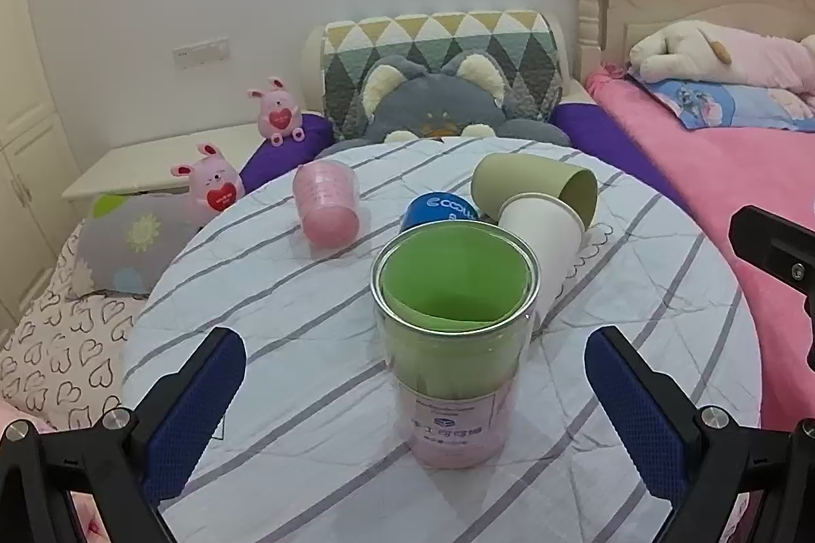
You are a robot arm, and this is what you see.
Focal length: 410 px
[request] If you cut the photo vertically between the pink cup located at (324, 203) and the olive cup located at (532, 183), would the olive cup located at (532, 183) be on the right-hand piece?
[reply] yes
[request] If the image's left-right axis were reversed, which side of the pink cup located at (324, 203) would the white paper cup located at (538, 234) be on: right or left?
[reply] left
